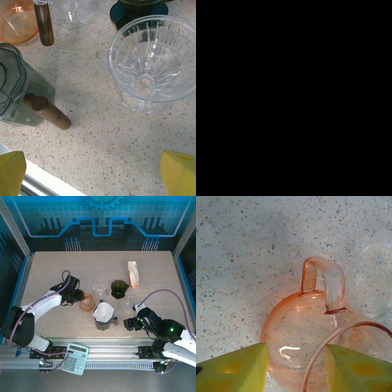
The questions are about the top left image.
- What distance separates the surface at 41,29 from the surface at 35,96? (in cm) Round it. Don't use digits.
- Twelve centimetres
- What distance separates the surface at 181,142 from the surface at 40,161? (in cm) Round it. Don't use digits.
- Twenty centimetres
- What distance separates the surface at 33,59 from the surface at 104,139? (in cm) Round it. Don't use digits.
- Twenty centimetres
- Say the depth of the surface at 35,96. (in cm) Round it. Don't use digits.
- Eighteen centimetres
